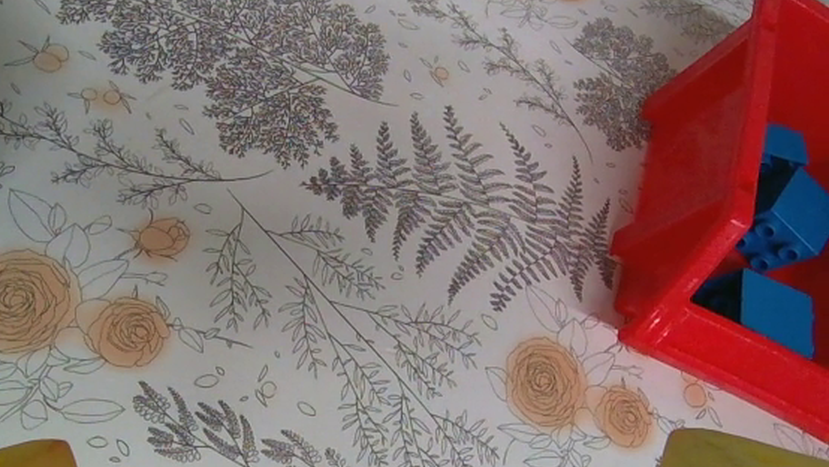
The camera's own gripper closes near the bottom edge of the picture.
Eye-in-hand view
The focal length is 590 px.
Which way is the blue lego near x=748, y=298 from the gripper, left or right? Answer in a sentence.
In the photo, the blue lego near x=748, y=298 is found to the right of the gripper.
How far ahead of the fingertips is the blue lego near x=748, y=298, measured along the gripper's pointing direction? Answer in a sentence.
Moving straight along its axis, the tool tip reaches the level of the blue lego near x=748, y=298 after 0.156 m.
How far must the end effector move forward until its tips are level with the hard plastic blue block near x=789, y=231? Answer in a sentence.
Ignoring sideways offset, the hard plastic blue block near x=789, y=231 is ahead of the fingertips along the approach axis by 0.190 m.
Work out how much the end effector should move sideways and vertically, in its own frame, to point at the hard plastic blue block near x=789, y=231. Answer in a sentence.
The alignment correction needed for the hard plastic blue block near x=789, y=231 in the tool frame is 0.209 m right and 0.043 m down.
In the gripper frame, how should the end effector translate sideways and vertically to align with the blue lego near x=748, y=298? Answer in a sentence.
The alignment correction needed for the blue lego near x=748, y=298 in the end effector's frame is 0.174 m right and 0.061 m down.
